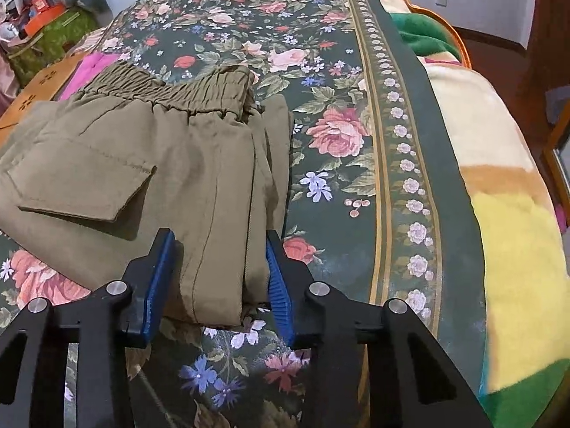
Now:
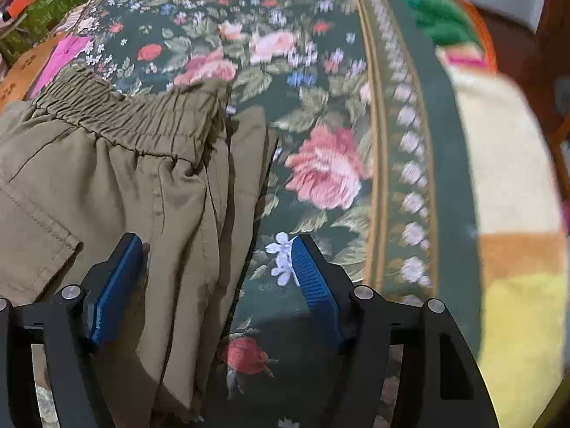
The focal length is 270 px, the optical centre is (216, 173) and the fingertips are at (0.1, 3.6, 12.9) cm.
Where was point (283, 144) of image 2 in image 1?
[303, 122]
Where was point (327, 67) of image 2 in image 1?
[332, 72]
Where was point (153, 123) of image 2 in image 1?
[199, 94]
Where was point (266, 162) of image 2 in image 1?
[291, 132]
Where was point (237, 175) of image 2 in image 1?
[270, 137]
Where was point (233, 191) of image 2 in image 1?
[269, 145]
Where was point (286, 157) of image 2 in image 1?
[306, 129]
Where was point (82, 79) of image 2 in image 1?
[126, 69]
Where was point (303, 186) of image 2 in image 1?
[322, 145]
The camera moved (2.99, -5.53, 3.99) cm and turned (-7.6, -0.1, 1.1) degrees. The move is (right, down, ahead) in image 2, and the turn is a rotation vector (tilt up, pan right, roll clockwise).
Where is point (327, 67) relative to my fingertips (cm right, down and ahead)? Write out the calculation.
In image 1: (332, 72)
Lens distortion: too large to triangulate
Depth ≈ 19.7 cm
Right of the camera ≈ 9.2 cm
Down from the camera ≈ -8.8 cm
From the fingertips = (right, down, depth) - fingertips = (9.2, -8.8, 19.7) - (0.1, 3.6, 12.9) = (9.1, -12.4, 6.8) cm
If I closed now, would that point be between the fingertips? no
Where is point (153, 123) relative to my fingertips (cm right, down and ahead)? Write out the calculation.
In image 1: (199, 94)
Lens distortion: small
With the camera's turn undone = (199, 94) rotated by (7.6, 0.1, -1.1) degrees = (197, 54)
Shift in y = 54 - 123 = -69 px
Pixels from centre = 54 - 173 = -119 px
Depth = (focal length * move down - pixels from centre * move ahead) / shift = (270 * (-5.53) - (-119) * 3.99) / (-69) = (-1493.1 - (-474.81)) / (-69) = -1018.29 / (-69) = 14.8 cm
Right of the camera ≈ -3.6 cm
Down from the camera ≈ -2.8 cm
From the fingertips = (right, down, depth) - fingertips = (-3.6, -2.8, 14.8) - (0.1, 3.6, 12.9) = (-3.7, -6.4, 1.9) cm
If I closed now, would that point be between the fingertips? no
